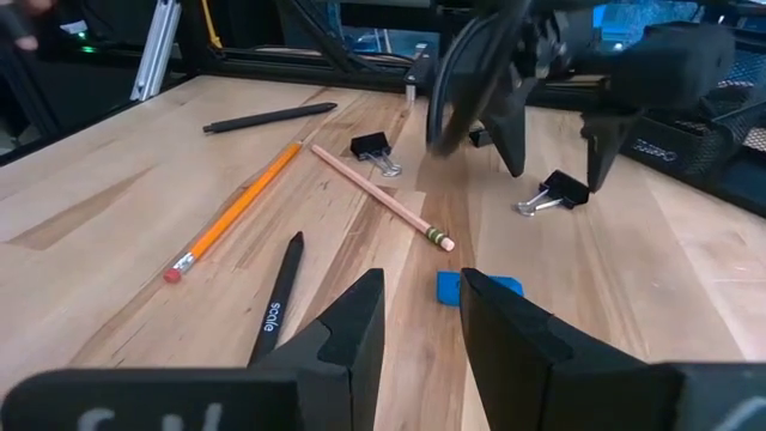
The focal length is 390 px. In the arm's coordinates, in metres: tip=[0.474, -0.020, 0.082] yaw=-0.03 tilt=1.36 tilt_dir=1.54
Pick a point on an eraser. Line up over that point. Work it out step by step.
Eraser: pixel (449, 289)
Going straight down, the gripper lands: below the image
Offset right in the image ≈ 0.023 m
Offset up in the image ≈ 0.078 m
Image right, in the arm's axes = (cos(yaw), sin(yaw)) = (cos(-0.03), sin(-0.03)) = (1.000, -0.030)
Image up, in the arm's axes = (-sin(yaw), cos(yaw)) = (0.030, 1.000)
Move = offset right · image right + offset up · image up = 0.023 · (1.000, -0.030) + 0.078 · (0.030, 1.000) = (0.025, 0.077) m
Goal = tip + move = (0.474, -0.020) + (0.025, 0.077) = (0.499, 0.057) m
Length of the move = √(0.025² + 0.077²) = 0.081 m
Already lined up (within 0.02 m)? 0.081 ≥ 0.02, so no
